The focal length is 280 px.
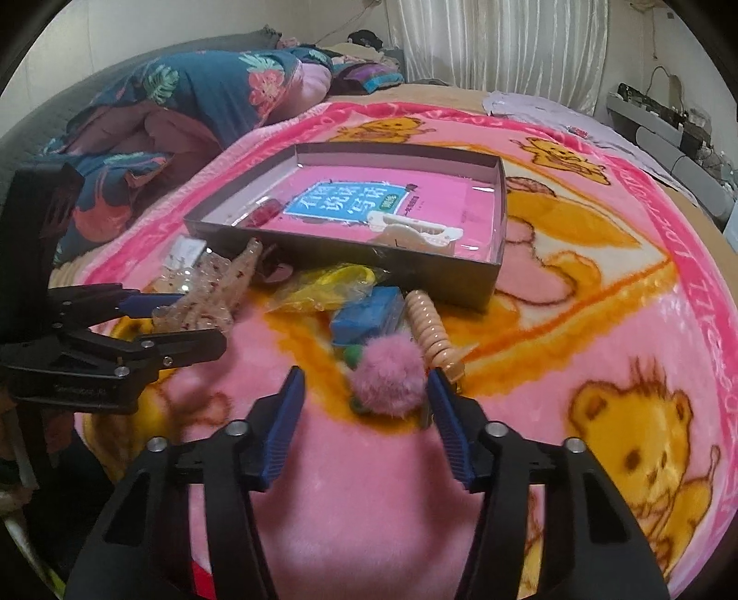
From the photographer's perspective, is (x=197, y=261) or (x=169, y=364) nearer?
(x=169, y=364)

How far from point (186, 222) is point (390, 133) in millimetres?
417

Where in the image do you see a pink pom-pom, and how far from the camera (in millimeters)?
(388,383), 120 millimeters

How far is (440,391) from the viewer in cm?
10.0

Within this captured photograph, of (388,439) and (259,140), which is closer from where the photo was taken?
(388,439)

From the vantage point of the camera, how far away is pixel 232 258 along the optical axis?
24.2 centimetres

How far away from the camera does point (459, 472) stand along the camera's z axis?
67 millimetres

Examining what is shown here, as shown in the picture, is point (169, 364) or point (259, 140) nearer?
point (169, 364)

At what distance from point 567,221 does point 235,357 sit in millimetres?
344

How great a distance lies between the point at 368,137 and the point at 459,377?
0.487 meters

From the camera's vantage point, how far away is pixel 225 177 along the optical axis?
434 mm

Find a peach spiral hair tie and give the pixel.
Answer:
(431, 330)

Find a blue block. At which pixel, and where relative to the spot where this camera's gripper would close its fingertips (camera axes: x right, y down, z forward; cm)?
(369, 316), offset (0.1, -3.0, 2.0)

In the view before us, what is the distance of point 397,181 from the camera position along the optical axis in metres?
0.322

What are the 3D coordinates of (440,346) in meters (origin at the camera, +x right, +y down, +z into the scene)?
(0.040, 0.023, 0.147)

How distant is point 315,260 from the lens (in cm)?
19.9

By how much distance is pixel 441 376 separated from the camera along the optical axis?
0.109 metres

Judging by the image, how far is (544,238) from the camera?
0.759 feet

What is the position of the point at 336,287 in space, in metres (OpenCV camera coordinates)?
(-0.018, -0.010, 0.171)

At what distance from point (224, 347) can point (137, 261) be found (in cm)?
26.6
